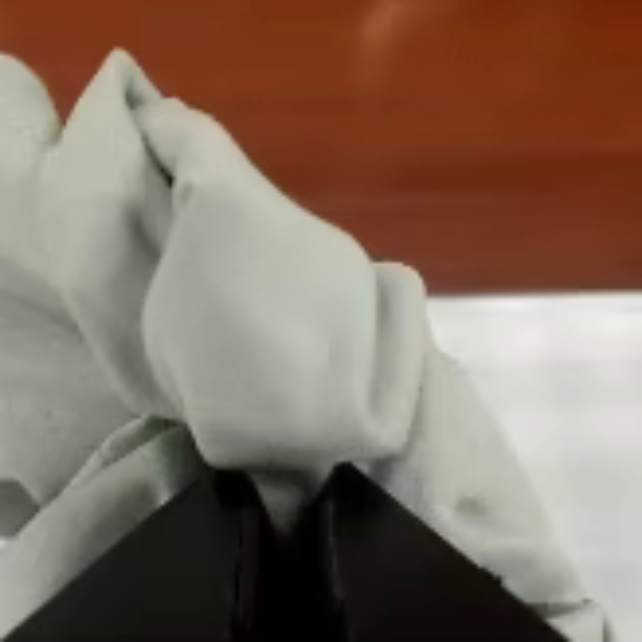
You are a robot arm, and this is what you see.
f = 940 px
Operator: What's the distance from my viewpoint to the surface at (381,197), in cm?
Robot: 73.2 cm.
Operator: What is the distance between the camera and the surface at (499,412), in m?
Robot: 0.680 m.
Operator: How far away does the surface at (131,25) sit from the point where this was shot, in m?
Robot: 0.740 m.
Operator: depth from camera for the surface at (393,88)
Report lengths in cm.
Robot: 75.6 cm.
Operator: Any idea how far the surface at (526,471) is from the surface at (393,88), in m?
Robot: 0.319 m.
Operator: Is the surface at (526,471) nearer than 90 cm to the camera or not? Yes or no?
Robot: Yes.
